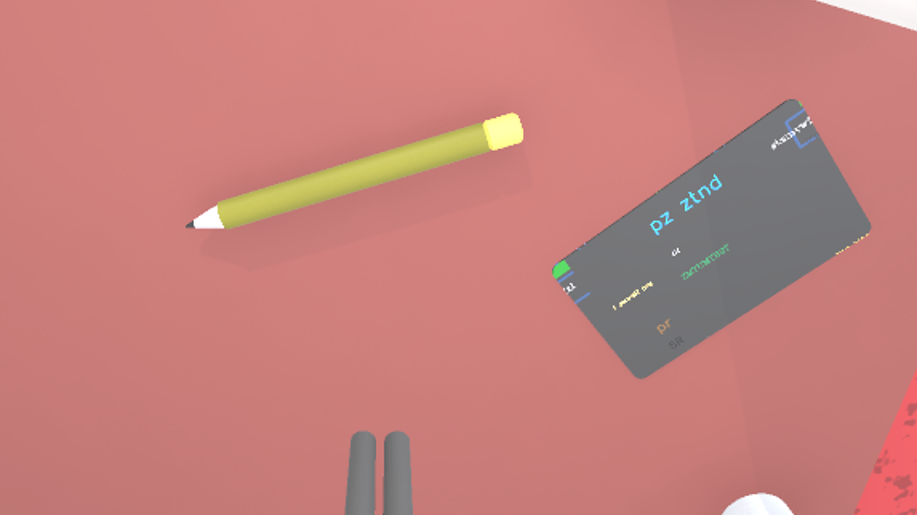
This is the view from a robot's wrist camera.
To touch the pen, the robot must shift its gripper 6 mm left, 7 mm up and 110 mm forward.
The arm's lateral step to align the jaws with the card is 102 mm right.
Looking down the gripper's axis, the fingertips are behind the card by 119 mm.
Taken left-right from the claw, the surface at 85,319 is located 95 mm left.
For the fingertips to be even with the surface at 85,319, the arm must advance 118 mm.
